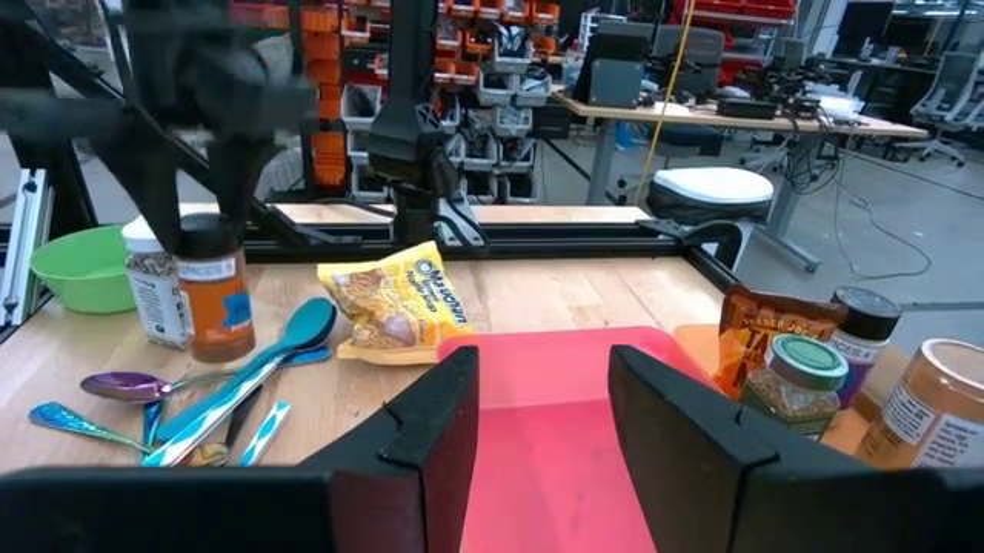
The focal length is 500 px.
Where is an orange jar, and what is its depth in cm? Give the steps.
Pixel: (209, 251)
Opposite edges: (203, 214), (224, 361)
Apparent size = √((224 − 203)² + (361 − 214)²) = 148 px
True size ≈ 10.5 cm
Depth = focal length × true size ÷ apparent size = 500 × 10.5 ÷ 148 = 35.5 cm
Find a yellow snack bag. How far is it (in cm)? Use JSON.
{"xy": [391, 292], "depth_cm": 44.8}
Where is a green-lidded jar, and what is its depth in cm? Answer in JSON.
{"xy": [791, 389], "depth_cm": 31.1}
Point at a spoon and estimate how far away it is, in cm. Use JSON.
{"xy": [128, 386], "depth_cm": 36.6}
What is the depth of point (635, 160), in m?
3.576
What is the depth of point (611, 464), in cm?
36.1
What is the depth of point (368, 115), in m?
2.124
